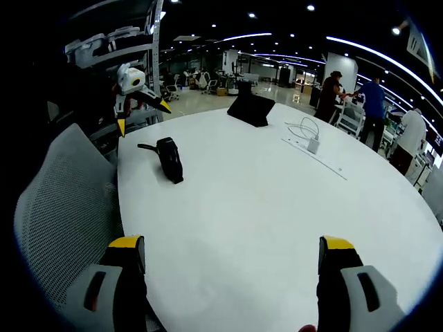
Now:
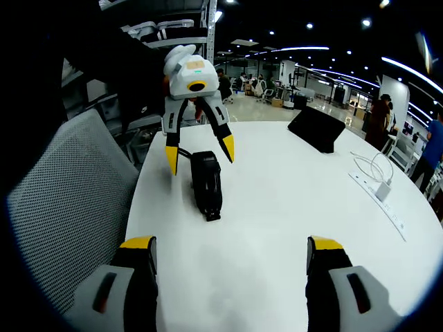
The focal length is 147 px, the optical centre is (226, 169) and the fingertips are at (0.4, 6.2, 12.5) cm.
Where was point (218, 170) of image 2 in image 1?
[176, 147]
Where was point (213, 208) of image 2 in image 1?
[177, 174]
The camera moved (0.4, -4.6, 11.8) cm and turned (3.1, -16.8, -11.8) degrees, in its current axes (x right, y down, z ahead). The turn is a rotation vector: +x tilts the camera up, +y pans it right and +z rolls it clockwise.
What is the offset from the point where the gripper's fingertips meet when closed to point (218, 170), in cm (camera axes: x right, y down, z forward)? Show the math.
Same point in image 1: (176, 147)
Lens distortion: too large to triangulate
Depth ≈ 22.8 cm
Right of the camera = (x - centre x) × depth / focal length = (218 - 226) × 22.8 / 147 = -1.2 cm
Down from the camera = (y - centre y) × depth / focal length = (170 - 169) × 22.8 / 147 = 0.2 cm
From the fingertips = (right, down, depth) - fingertips = (-1.2, 0.2, 22.8) - (0.4, 6.2, 12.5) = (-1.6, -6.0, 10.3) cm
Between the fingers? no
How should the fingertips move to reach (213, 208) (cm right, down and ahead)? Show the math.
Same point in image 1: (177, 174)
Lens distortion: small
Without the rotation = (177, 174) rotated by (-3.1, 16.8, 11.8) degrees = (221, 176)
Parallax in y = 176 - 208 = -32 px
Pixels from centre = 176 - 169 = 7 px
Depth = (focal length × move down - pixels from centre × move ahead) / parallax = (147 × (-4.6) - 7 × 11.8) / (-32) = (-676.2 - 82.6) / (-32) = -758.8 / (-32) = 23.7 cm
Right of the camera ≈ -2.2 cm
Down from the camera ≈ 6.5 cm
From the fingertips = (right, down, depth) - fingertips = (-2.2, 6.5, 23.7) - (0.4, 6.2, 12.5) = (-2.6, 0.3, 11.2) cm
Between the fingers? no
